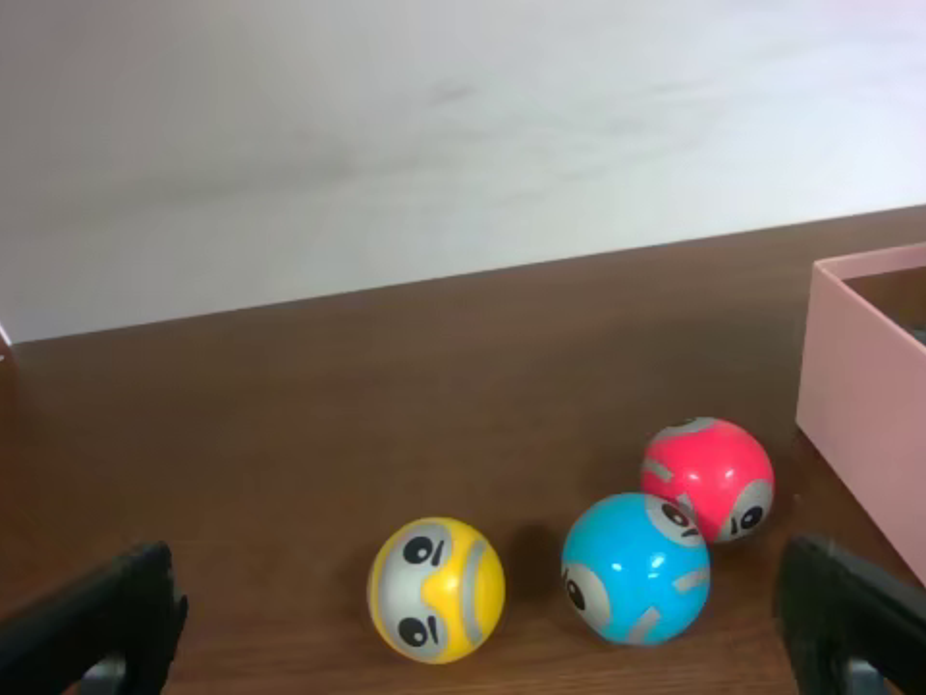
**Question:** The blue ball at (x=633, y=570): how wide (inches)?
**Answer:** 2.2 in

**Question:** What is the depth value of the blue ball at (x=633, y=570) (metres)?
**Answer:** 0.233 m

